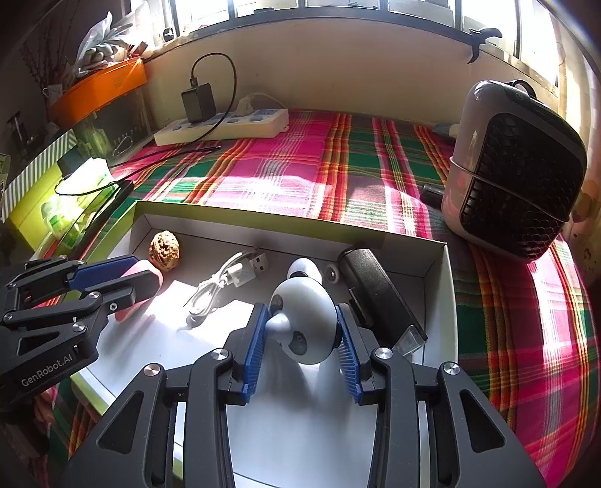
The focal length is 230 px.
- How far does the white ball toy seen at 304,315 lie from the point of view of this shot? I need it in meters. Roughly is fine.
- Close to 0.10 m.
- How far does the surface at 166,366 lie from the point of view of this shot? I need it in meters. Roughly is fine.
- Close to 0.11 m.
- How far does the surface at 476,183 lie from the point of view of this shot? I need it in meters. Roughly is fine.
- Close to 0.12 m.
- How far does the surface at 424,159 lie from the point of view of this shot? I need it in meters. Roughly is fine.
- Close to 0.25 m.
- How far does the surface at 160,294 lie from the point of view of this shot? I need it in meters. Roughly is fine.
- Close to 0.14 m.
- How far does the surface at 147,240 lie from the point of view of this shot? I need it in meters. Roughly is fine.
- Close to 0.18 m.
